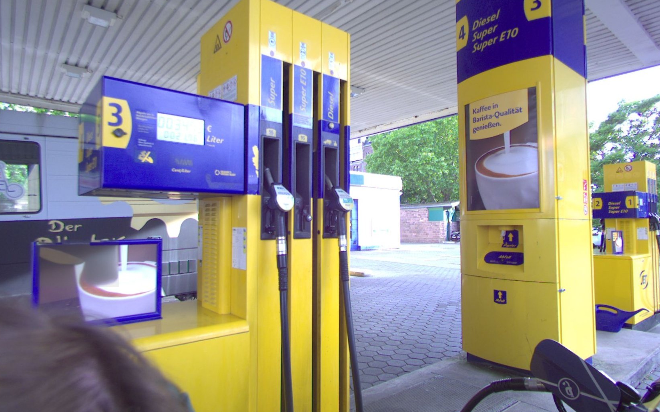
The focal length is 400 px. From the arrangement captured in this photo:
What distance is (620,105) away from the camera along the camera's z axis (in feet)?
76.4

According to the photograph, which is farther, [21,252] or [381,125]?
[381,125]

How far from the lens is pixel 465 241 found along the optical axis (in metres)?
3.84

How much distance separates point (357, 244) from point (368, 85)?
862 inches

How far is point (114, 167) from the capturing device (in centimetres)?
128

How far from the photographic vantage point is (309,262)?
10.3 meters

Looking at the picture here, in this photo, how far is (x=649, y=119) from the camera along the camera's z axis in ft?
81.1

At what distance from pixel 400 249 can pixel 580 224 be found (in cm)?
2053

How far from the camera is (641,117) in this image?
78.5 ft

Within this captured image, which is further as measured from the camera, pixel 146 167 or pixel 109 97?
pixel 109 97

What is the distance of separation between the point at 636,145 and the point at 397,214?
539 inches

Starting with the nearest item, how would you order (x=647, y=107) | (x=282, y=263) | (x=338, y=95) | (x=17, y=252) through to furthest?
(x=338, y=95) < (x=17, y=252) < (x=282, y=263) < (x=647, y=107)

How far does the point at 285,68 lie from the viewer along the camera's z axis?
146 centimetres

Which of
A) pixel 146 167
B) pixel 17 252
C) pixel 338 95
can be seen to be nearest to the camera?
pixel 146 167

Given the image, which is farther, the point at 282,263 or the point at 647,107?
the point at 647,107

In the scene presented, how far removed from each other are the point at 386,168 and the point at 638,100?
2040 centimetres

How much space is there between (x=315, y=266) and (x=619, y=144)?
2220cm

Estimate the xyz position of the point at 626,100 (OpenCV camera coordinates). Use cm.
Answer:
(1750, -600, 2383)

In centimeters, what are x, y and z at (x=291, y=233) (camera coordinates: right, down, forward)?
(-194, 135, 2032)

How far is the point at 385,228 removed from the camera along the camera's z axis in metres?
24.8

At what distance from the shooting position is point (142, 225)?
15.7ft

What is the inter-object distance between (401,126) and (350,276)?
5265mm

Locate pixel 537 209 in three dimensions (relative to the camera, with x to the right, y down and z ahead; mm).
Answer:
(1718, 29, 3329)
